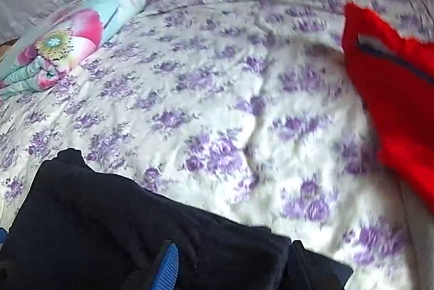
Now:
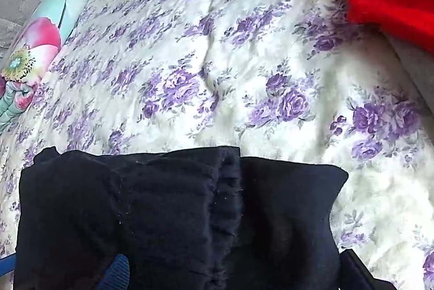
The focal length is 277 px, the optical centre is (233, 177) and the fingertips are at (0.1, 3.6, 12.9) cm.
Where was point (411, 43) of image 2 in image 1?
[415, 193]
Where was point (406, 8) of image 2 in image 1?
[422, 167]
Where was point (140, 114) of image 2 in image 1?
[182, 164]
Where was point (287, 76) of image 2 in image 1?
[319, 186]
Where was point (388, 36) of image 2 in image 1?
[402, 181]
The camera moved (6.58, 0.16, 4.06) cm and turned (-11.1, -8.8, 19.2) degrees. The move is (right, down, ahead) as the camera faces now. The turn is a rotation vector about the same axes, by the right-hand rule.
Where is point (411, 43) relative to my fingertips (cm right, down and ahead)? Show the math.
Match in image 1: (415, 193)
Lens distortion: too large to triangulate
Depth by eye ≈ 12.4 cm
Right of the camera ≈ 10.4 cm
Down from the camera ≈ -7.8 cm
From the fingertips = (right, down, depth) - fingertips = (10.4, -7.8, 12.4) - (0.1, 3.6, 12.9) = (10.3, -11.4, -0.5) cm
Would the fingertips close on that exact spot? no
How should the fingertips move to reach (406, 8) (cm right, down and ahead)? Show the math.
Match in image 1: (422, 167)
Lens distortion: large, but it mostly cancels out here
Without the rotation = (422, 167) rotated by (11.1, 8.8, -19.2) degrees = (477, 26)
Disparity in x = 477 - 406 = 71 px
Pixels from centre = 477 - 233 = 244 px
Depth = (focal length · move right - pixels from centre · move ahead) / disparity = (277 · 6.58 - 244 · 4.06) / 71 = (1822.66 - 990.64) / 71 = 832.02 / 71 = 11.7 cm
Right of the camera ≈ 10.2 cm
Down from the camera ≈ -10.0 cm
From the fingertips = (right, down, depth) - fingertips = (10.2, -10.0, 11.7) - (0.1, 3.6, 12.9) = (10.1, -13.6, -1.2) cm
Would the fingertips close on that exact spot? no
